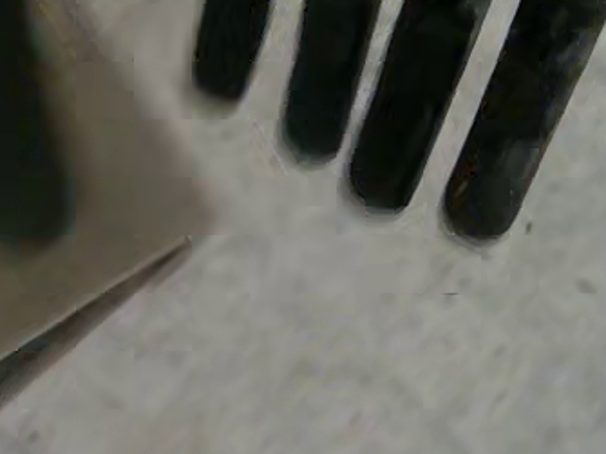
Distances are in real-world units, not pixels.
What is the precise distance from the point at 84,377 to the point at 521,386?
0.313 meters

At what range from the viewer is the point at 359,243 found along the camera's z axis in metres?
0.521

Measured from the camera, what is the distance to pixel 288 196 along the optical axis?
0.524 metres

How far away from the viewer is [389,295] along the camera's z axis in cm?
51.7

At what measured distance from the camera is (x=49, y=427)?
500 millimetres

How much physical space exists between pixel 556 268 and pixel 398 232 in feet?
0.373

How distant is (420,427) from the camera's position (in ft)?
1.662

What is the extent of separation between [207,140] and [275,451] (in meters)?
0.231

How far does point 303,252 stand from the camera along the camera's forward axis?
0.519m

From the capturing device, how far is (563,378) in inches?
20.17

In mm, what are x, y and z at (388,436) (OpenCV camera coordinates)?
(60, 149, 505)

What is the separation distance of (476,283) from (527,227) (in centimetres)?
5.5

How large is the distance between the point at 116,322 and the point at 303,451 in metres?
0.163

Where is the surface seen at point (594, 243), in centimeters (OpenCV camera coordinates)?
(20.6, 1.2, 52.4)

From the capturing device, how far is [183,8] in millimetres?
539

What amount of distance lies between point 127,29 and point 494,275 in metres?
0.326

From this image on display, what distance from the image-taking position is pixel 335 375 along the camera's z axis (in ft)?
1.672

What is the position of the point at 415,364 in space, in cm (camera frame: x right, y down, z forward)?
(7.9, 9.8, 51.2)
